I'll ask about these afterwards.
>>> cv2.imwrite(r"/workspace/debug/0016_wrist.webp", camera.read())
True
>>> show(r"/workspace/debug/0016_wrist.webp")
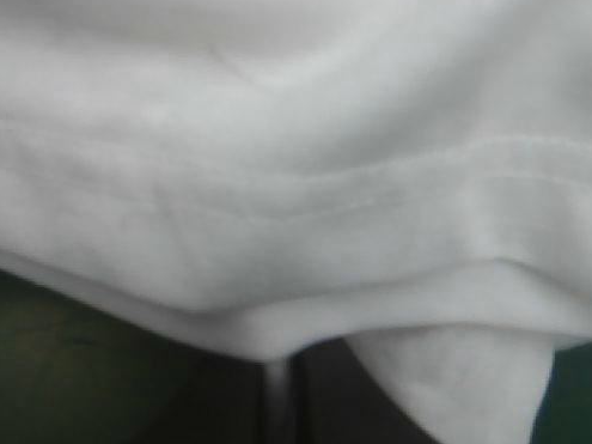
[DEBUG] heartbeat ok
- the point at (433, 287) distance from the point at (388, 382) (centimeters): 1.9
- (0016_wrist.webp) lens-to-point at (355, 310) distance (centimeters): 10.7
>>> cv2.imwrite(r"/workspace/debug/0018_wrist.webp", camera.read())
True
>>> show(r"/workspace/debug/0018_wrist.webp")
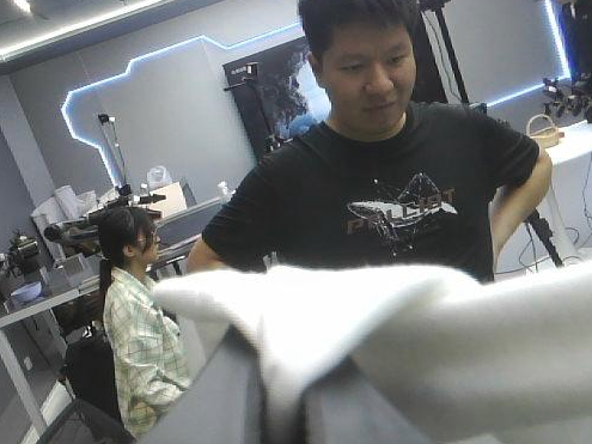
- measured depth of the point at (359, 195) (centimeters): 80.7
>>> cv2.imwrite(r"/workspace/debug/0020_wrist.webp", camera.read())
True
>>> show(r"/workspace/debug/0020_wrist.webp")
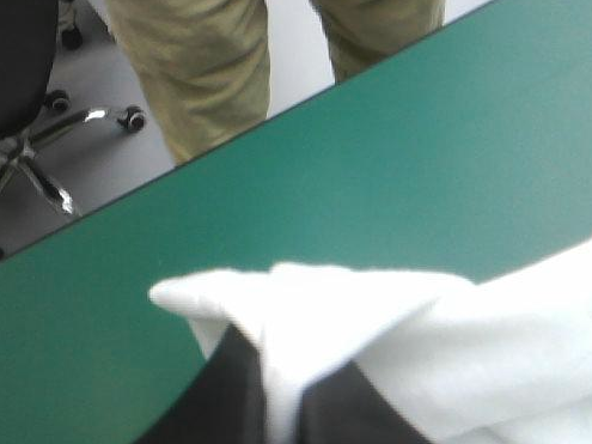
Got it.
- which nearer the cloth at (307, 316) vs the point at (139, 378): cloth at (307, 316)
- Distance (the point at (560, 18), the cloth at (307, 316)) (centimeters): 23.2
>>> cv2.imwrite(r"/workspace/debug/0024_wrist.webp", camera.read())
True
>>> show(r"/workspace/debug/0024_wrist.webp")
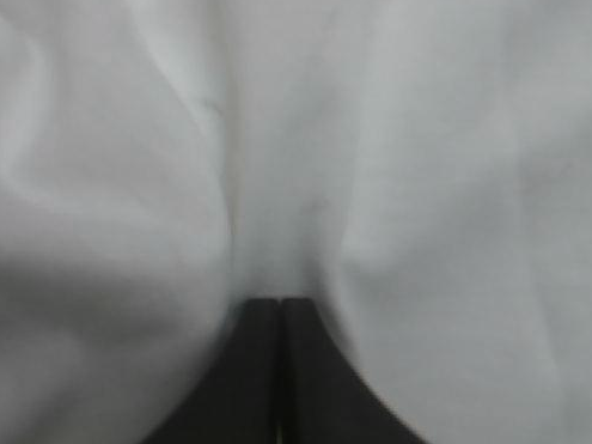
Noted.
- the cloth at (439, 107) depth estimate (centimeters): 12.5
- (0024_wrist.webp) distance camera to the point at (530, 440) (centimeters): 14.1
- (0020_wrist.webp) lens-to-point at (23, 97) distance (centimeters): 120.5
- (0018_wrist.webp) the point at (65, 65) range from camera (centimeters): 434.2
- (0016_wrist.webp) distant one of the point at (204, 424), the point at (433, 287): point at (433, 287)
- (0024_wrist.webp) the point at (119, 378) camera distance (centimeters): 11.6
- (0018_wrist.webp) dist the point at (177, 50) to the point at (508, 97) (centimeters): 245.2
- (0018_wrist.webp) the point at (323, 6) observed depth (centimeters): 70.1
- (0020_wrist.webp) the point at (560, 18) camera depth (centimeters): 27.3
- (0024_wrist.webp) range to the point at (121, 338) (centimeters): 11.4
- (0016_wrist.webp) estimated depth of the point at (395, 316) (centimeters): 10.8
